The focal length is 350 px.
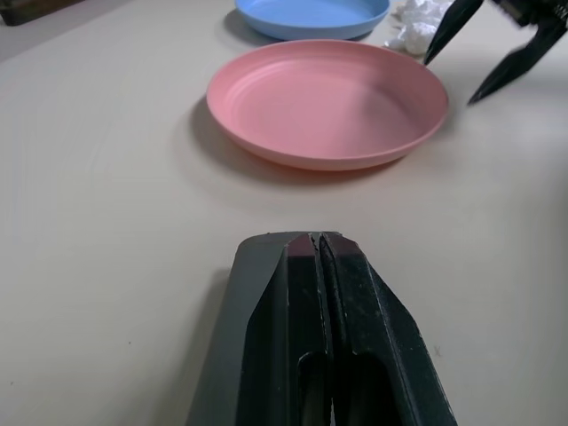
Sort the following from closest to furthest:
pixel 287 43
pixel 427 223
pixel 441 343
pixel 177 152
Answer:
pixel 441 343 → pixel 427 223 → pixel 177 152 → pixel 287 43

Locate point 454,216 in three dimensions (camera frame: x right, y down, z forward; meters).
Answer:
(0.100, 0.000, 0.207)

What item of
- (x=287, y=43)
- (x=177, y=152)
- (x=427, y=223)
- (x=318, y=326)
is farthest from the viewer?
(x=287, y=43)

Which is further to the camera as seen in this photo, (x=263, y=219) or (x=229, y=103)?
(x=229, y=103)

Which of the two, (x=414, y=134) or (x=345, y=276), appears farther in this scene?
(x=414, y=134)

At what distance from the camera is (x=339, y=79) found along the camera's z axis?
31.7 cm

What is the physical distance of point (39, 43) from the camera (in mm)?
404

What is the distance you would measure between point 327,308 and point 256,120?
23.2 centimetres

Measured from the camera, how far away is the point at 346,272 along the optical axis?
0.071m

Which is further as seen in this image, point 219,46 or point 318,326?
point 219,46

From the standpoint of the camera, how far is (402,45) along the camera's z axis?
1.205ft

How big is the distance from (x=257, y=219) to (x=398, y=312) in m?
0.148

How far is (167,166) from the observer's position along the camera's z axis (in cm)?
24.3

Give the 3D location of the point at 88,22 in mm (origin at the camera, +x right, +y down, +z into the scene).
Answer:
(-253, -248, 445)

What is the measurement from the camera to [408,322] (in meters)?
0.063

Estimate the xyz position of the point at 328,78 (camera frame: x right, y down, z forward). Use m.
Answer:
(0.039, -0.124, 0.318)

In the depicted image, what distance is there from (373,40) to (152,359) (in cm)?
37.2

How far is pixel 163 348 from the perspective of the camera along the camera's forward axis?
0.152 metres

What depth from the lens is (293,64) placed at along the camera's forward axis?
337mm

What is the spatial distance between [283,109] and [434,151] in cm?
12.0

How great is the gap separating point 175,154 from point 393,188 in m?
0.152

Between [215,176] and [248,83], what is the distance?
11.8 centimetres

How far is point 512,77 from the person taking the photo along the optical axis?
0.237m
